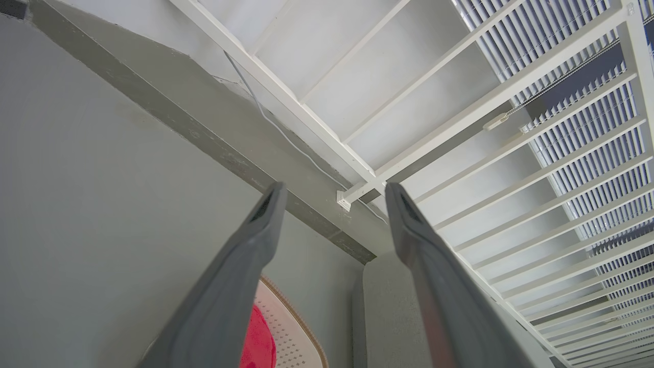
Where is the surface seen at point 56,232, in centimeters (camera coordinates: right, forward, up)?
(-44.1, 38.7, -9.3)

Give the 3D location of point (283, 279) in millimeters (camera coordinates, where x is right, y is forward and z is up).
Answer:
(-114, 674, -281)

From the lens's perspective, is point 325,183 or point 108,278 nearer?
point 108,278

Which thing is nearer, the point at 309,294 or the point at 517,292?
the point at 309,294

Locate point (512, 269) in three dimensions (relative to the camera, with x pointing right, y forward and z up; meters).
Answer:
(0.947, 1.242, -0.478)

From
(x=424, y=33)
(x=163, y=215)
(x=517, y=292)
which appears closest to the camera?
(x=163, y=215)

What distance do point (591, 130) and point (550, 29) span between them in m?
0.426

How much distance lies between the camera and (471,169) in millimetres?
890

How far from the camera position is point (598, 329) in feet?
4.274

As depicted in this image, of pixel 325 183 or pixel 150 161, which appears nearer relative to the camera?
pixel 150 161

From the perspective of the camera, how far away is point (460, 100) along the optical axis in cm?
98.3

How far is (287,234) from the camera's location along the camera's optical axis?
2.543 feet

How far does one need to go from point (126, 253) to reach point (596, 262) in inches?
65.68

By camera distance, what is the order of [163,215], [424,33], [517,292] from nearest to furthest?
1. [163,215]
2. [424,33]
3. [517,292]

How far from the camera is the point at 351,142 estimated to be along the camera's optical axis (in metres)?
1.112

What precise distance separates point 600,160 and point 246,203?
4.210 ft

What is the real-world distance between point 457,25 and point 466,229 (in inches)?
35.77

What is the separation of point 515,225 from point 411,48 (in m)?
0.826

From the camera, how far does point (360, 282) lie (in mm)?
766

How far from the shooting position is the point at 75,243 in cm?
39.9

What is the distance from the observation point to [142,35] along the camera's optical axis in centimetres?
68.5

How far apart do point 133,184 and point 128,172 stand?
31 millimetres

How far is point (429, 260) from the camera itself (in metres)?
0.071
